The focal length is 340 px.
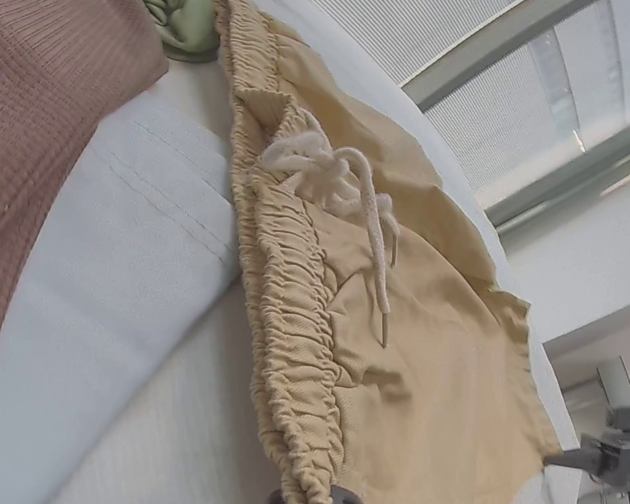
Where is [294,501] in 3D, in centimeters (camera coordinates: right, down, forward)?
(-0.5, 5.7, 6.5)

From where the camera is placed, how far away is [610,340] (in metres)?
1.849

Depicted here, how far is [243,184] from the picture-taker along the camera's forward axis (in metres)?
0.136

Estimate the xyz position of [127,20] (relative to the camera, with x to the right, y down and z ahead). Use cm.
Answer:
(-8.3, -10.9, 13.1)

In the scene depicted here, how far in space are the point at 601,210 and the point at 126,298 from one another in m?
2.434

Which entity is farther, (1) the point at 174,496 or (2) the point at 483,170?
(2) the point at 483,170

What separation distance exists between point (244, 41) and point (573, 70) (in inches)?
74.51

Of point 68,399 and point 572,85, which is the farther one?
point 572,85

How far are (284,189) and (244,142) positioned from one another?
0.104 feet

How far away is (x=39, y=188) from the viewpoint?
2.55 inches

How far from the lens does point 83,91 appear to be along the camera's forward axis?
0.267 feet

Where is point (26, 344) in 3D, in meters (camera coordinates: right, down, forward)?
(-0.064, 0.018, 0.059)

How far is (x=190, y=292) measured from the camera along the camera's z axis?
104 mm

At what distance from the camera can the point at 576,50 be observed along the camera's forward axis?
1247 millimetres

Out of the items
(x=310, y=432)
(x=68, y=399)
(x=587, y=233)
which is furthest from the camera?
(x=587, y=233)

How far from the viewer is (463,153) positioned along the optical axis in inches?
67.23

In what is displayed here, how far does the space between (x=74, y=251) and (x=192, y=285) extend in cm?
3.8

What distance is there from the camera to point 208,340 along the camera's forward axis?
10.4 cm

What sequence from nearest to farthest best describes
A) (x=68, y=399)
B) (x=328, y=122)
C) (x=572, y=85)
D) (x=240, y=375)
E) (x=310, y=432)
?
(x=68, y=399) → (x=310, y=432) → (x=240, y=375) → (x=328, y=122) → (x=572, y=85)

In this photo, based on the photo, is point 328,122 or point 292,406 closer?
point 292,406

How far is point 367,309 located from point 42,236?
0.381 ft

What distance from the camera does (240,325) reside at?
0.118 metres

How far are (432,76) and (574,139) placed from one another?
1.087 metres
